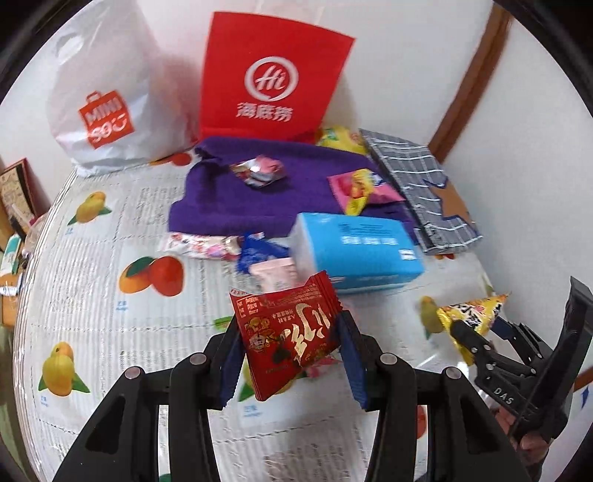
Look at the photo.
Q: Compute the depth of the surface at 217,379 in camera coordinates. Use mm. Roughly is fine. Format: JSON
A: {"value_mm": 66}
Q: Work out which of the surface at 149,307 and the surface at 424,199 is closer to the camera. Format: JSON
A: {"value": "surface at 149,307"}
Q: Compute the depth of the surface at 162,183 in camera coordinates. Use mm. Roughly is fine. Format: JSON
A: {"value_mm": 303}
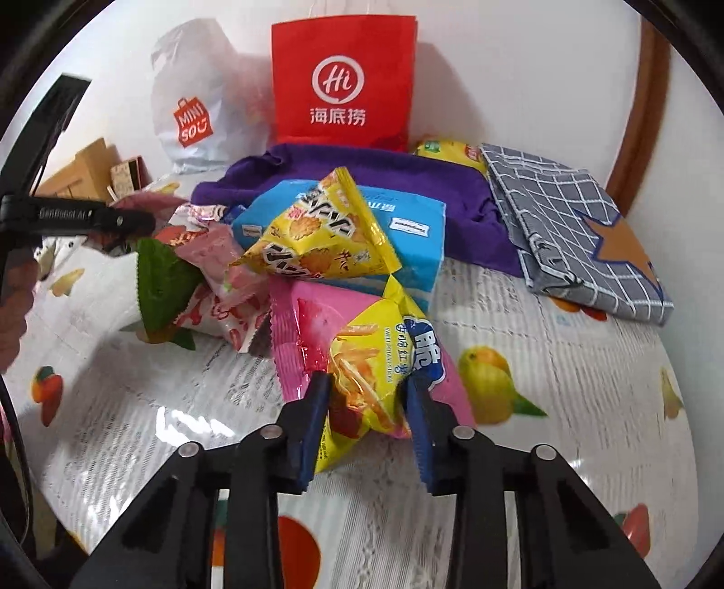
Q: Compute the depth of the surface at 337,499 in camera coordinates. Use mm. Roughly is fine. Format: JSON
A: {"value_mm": 126}
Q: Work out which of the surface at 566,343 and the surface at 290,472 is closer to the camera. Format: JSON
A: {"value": "surface at 290,472"}
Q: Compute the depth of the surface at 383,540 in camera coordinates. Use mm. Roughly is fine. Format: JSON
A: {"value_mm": 111}
